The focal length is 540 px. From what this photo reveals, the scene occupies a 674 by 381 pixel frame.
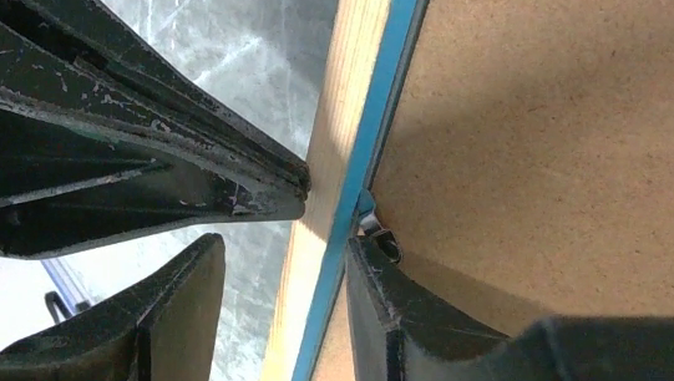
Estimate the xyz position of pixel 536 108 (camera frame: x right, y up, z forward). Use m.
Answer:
(0.037, 0.015, 0.103)

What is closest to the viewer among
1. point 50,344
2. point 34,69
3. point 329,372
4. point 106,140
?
point 50,344

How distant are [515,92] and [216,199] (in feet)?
0.247

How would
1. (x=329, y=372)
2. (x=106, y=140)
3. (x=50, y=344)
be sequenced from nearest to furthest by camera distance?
(x=50, y=344) < (x=106, y=140) < (x=329, y=372)

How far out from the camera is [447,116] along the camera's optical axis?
0.388 ft

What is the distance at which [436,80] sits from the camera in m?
0.117

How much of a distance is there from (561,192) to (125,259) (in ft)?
1.096

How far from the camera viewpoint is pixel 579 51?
0.094 metres

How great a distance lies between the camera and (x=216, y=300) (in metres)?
0.133

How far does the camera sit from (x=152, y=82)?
0.378 feet

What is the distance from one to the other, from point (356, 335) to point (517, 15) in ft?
0.232

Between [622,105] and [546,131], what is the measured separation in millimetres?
14

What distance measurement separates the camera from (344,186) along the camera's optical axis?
139 millimetres

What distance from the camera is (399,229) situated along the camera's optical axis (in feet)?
0.460

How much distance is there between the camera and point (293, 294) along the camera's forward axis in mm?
172

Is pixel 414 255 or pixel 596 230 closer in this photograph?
pixel 596 230

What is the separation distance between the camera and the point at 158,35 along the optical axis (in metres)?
0.231

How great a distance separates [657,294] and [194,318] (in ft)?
0.280

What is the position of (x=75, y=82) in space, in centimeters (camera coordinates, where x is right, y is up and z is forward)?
(-5.2, 2.1, 10.3)

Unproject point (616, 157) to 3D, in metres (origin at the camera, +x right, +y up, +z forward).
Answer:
(0.048, 0.006, 0.095)

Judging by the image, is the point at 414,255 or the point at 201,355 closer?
the point at 201,355

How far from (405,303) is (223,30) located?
13.5 centimetres

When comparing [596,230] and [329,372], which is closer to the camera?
[596,230]
